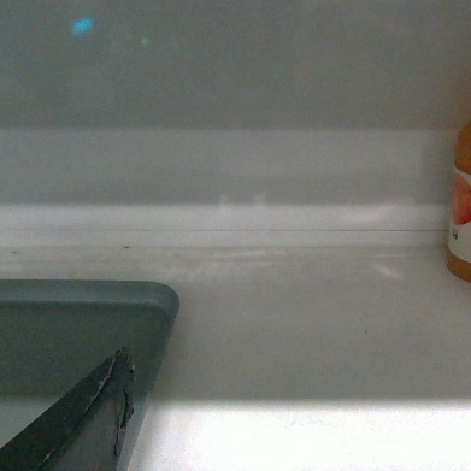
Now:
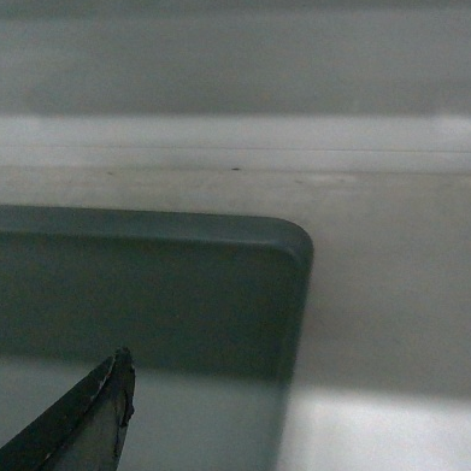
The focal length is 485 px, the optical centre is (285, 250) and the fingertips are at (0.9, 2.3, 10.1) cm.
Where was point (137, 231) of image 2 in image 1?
[36, 296]
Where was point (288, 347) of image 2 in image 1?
[152, 374]
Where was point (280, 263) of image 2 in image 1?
[153, 315]
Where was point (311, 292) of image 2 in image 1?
[175, 336]
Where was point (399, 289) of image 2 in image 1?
[243, 331]
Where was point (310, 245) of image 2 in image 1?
[177, 301]
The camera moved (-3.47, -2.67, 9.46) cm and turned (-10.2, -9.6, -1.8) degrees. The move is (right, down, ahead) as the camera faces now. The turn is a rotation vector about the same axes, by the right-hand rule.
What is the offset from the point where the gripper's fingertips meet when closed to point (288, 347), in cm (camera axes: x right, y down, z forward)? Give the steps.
Match in image 1: (152, 374)
Lens distortion: small
Corrected for the turn = (152, 374) rotated by (10.2, 9.6, 1.8) degrees = (237, 280)
Parallax in y = 280 - 347 = -67 px
Pixels from centre = 280 - 250 = 30 px
Depth = (focal length × move down - pixels from centre × move ahead) / parallax = (485 × (-2.67) - 30 × 9.46) / (-67) = (-1294.95 - 283.8) / (-67) = -1578.75 / (-67) = 23.6 cm
Right of the camera = (x - centre x) × depth / focal length = (288 - 285) × 23.6 / 485 = 0.1 cm
Down from the camera = (y - centre y) × depth / focal length = (347 - 250) × 23.6 / 485 = 4.7 cm
From the fingertips = (right, down, depth) - fingertips = (0.1, 4.7, 23.6) - (0.9, 2.3, 10.1) = (-0.8, 2.4, 13.5) cm
If I closed now, would that point be between the fingertips? no
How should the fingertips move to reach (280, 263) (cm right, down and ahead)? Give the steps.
Match in image 1: (153, 315)
Lens distortion: small
Corrected for the turn = (153, 315) rotated by (10.2, 9.6, 1.8) degrees = (237, 225)
Parallax in x = 237 - 280 = -43 px
Pixels from centre = 237 - 285 = -48 px
Depth = (focal length × move right - pixels from centre × move ahead) / parallax = (485 × (-3.47) - (-48) × 9.46) / (-43) = (-1682.95 - (-454.08)) / (-43) = -1228.87 / (-43) = 28.6 cm
Right of the camera = (x - centre x) × depth / focal length = (280 - 285) × 28.6 / 485 = -0.3 cm
Down from the camera = (y - centre y) × depth / focal length = (263 - 250) × 28.6 / 485 = 0.8 cm
From the fingertips = (right, down, depth) - fingertips = (-0.3, 0.8, 28.6) - (0.9, 2.3, 10.1) = (-1.2, -1.5, 18.5) cm
If I closed now, would that point be between the fingertips? no
